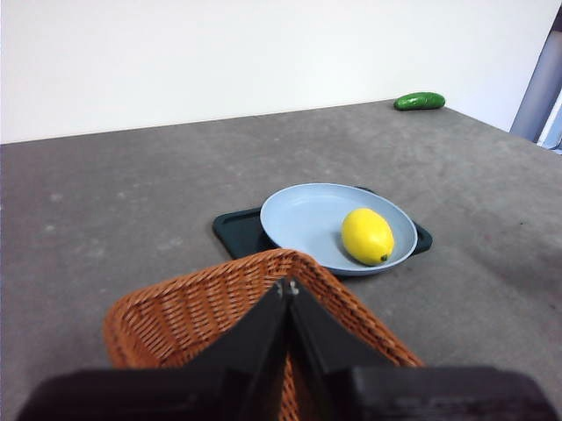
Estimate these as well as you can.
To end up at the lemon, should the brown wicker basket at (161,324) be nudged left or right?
Right.
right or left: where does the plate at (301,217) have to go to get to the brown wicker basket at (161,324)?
Left.
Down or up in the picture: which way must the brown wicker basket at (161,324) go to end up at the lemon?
Up.
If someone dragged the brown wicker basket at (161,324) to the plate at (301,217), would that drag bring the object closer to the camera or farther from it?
Farther.
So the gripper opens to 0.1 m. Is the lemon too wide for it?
Nope.
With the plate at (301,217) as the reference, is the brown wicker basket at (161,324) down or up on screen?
Down.
